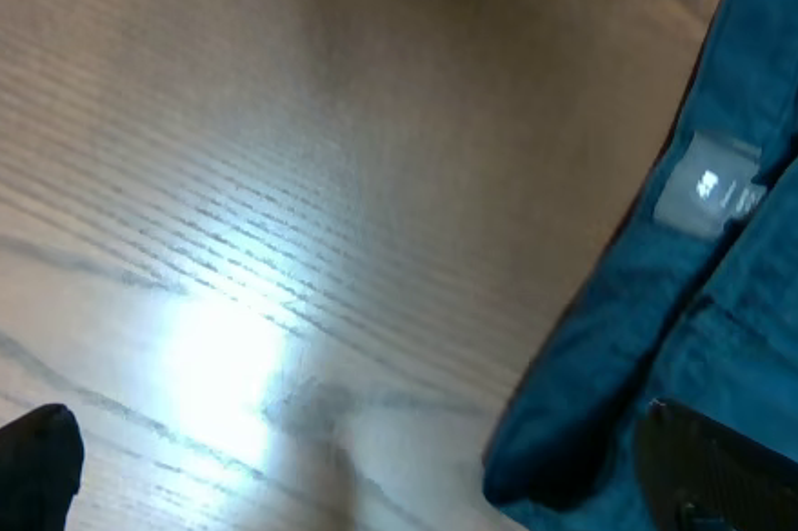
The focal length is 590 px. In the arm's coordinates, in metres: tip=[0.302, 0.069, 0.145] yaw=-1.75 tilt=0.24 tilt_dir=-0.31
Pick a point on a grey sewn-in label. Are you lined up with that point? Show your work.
Grey sewn-in label: at (711, 195)
Where the gripper would land: (345, 222)
Offset right in the picture ~ 0.152 m
Offset up in the picture ~ 0.014 m
Picture right, in the arm's axes = (cos(yaw), sin(yaw)) = (cos(-1.75), sin(-1.75)) = (-0.178, -0.984)
Picture up, in the arm's axes = (-sin(yaw), cos(yaw)) = (0.984, -0.178)
Move = offset right * picture right + offset up * picture up = 0.152 * (-0.178, -0.984) + 0.014 * (0.984, -0.178) = (-0.013, -0.152) m
Target = tip + move = (0.302, 0.069) + (-0.013, -0.152) = (0.289, -0.083) m
Length of the move = sqrt((-0.013)**2 + (-0.152)**2) = 0.153 m
Lined up (within 0.02 m)? 0.153 >= 0.02, so no
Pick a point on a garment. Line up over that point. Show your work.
Garment: at (764, 322)
Where the gripper would land: (345, 222)
Offset right in the picture ~ 0.187 m
Offset up in the picture ~ -0.043 m
Picture right, in the arm's axes = (cos(yaw), sin(yaw)) = (cos(-1.75), sin(-1.75)) = (-0.178, -0.984)
Picture up, in the arm's axes = (-sin(yaw), cos(yaw)) = (0.984, -0.178)
Move = offset right * picture right + offset up * picture up = 0.187 * (-0.178, -0.984) + (-0.043) * (0.984, -0.178) = (-0.076, -0.176) m
Target = tip + move = (0.302, 0.069) + (-0.076, -0.176) = (0.226, -0.107) m
Length of the move = sqrt((-0.076)**2 + (-0.176)**2) = 0.192 m
Already lined up (within 0.02 m)? 0.192 >= 0.02, so no
